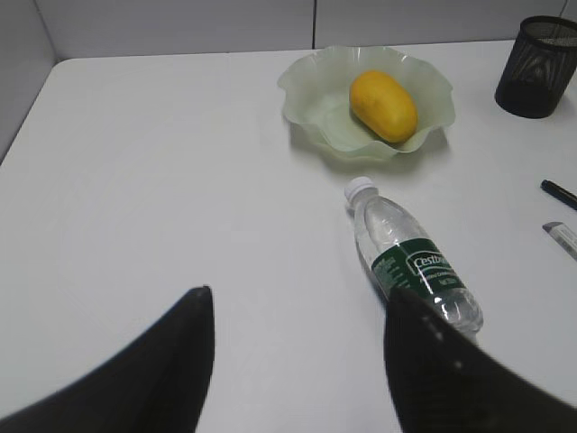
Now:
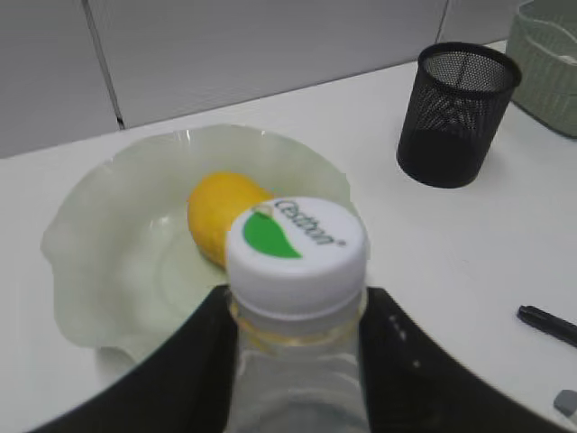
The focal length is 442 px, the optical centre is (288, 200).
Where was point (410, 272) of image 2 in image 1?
[479, 153]
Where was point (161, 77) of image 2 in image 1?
[347, 16]
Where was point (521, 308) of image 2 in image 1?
[544, 181]
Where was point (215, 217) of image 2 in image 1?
[367, 90]
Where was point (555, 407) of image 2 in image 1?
[543, 227]
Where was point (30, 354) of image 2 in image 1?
[256, 139]
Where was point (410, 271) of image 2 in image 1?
[479, 152]
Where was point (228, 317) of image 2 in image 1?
on the gripper
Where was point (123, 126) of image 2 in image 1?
[313, 47]
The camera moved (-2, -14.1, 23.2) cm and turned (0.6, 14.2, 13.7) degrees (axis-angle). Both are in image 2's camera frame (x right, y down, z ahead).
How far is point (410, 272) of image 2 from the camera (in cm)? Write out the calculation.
Same point in image 1: (479, 153)
Lens distortion: small
Without the rotation = (479, 153) rotated by (-0.6, -14.2, -13.7) degrees = (346, 132)
Parallax in y = 132 − 272 = -140 px
Pixels from centre = 132 − 200 = -68 px
Depth = (focal length × move down − pixels from centre × move ahead) / parallax = (442 × (-14.1) − (-68) × 23.2) / (-140) = (-6232.2 − (-1577.6)) / (-140) = -4654.6 / (-140) = 33.2 cm
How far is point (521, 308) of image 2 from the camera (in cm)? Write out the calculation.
Same point in image 1: (544, 181)
Lens distortion: small
Without the rotation = (544, 181) rotated by (-0.6, -14.2, -13.7) degrees = (405, 145)
Parallax in y = 145 − 308 = -163 px
Pixels from centre = 145 − 200 = -55 px
Depth = (focal length × move down − pixels from centre × move ahead) / parallax = (442 × (-14.1) − (-55) × 23.2) / (-163) = (-6232.2 − (-1276)) / (-163) = -4956.2 / (-163) = 30.4 cm
